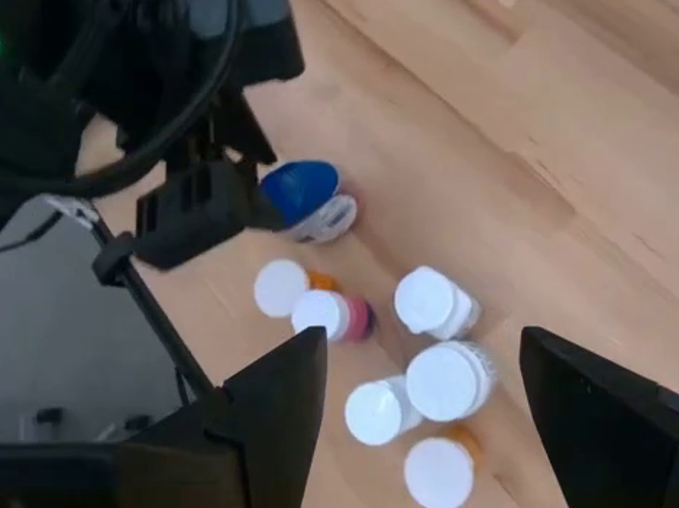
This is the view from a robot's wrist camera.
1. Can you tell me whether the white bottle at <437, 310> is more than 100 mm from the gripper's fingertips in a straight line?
yes
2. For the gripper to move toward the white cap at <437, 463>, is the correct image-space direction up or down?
down
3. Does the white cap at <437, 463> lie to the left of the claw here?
no
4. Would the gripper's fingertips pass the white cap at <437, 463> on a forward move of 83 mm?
no
